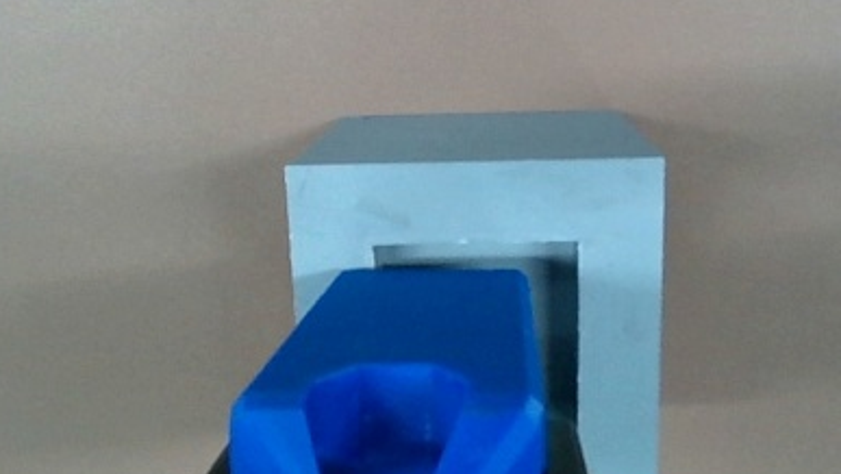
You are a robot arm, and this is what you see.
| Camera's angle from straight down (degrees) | 16 |
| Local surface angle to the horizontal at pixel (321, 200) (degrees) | 7 |
